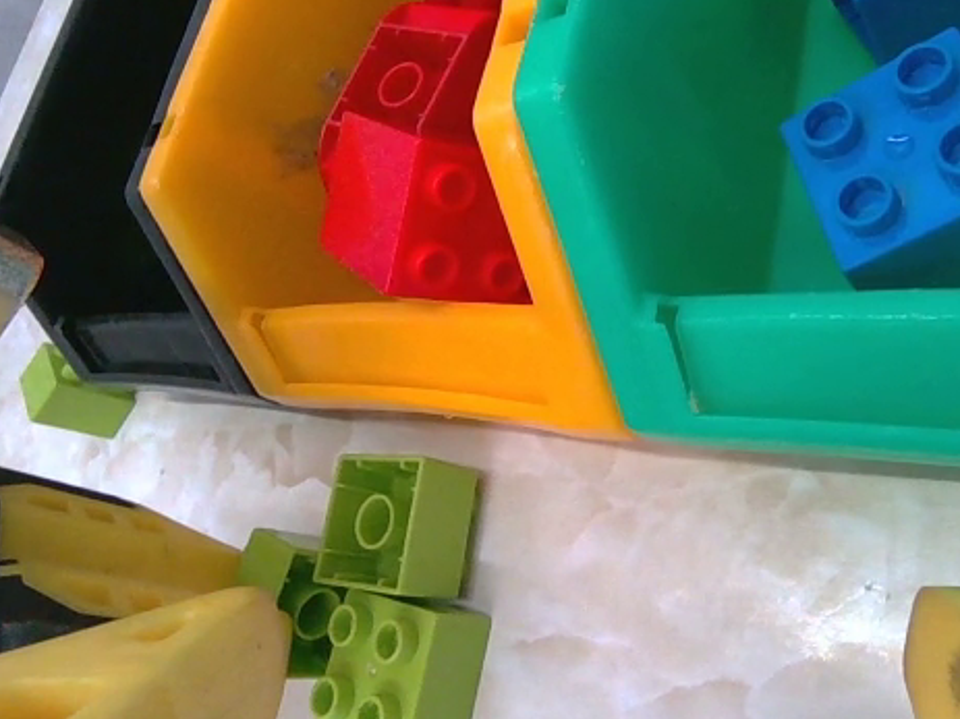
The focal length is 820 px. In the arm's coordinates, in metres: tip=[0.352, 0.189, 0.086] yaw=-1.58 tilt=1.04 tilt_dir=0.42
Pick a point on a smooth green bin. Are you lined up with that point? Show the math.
Smooth green bin: pixel (689, 27)
Where the gripper would land if it went straight down: (831, 659)
Gap right in the picture ≈ 0.008 m (measured parallel to the ground, though from here the point appears left of the landing spot)
Gap up in the picture ≈ 0.103 m
Picture right, in the arm's axes = (cos(yaw), sin(yaw)) = (cos(-1.58), sin(-1.58)) = (-0.009, -1.000)
Picture up, in the arm's axes = (-sin(yaw), cos(yaw)) = (1.000, -0.009)
Move = gap right × picture right + gap up × picture up = 0.008 × (-0.009, -1.000) + 0.103 × (1.000, -0.009) = (0.103, -0.009) m
Goal = tip + move = (0.352, 0.189) + (0.103, -0.009) = (0.455, 0.180) m
Length of the move = √(0.103² + (-0.009)²) = 0.103 m
Lined up (within 0.02 m)? 0.103 ≥ 0.02, so no
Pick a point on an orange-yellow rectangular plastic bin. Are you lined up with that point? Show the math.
Orange-yellow rectangular plastic bin: pixel (229, 187)
Where the gripper would land if it went straight down: (831, 659)
Gap right in the picture ≈ -0.117 m
Gap up in the picture ≈ 0.112 m
Picture right, in the arm's axes = (cos(yaw), sin(yaw)) = (cos(-1.58), sin(-1.58)) = (-0.009, -1.000)
Picture up, in the arm's axes = (-sin(yaw), cos(yaw)) = (1.000, -0.009)
Move = gap right × picture right + gap up × picture up = -0.117 × (-0.009, -1.000) + 0.112 × (1.000, -0.009) = (0.113, 0.116) m
Goal = tip + move = (0.352, 0.189) + (0.113, 0.116) = (0.465, 0.305) m
Length of the move = √(0.113² + 0.116²) = 0.162 m
Lined up (within 0.02 m)? 0.162 ≥ 0.02, so no
